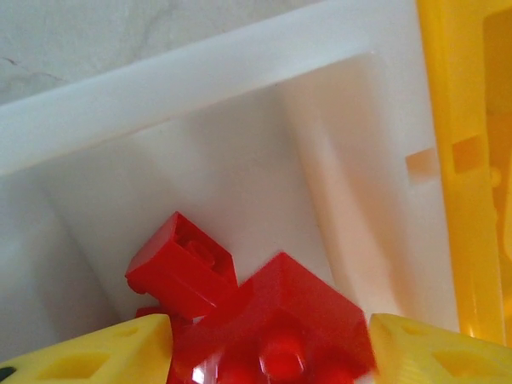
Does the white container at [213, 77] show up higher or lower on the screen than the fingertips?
Higher

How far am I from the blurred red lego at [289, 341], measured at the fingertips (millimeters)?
18mm

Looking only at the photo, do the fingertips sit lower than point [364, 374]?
No

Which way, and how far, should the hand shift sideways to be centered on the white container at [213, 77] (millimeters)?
Left: 11mm

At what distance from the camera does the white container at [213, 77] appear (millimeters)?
61mm

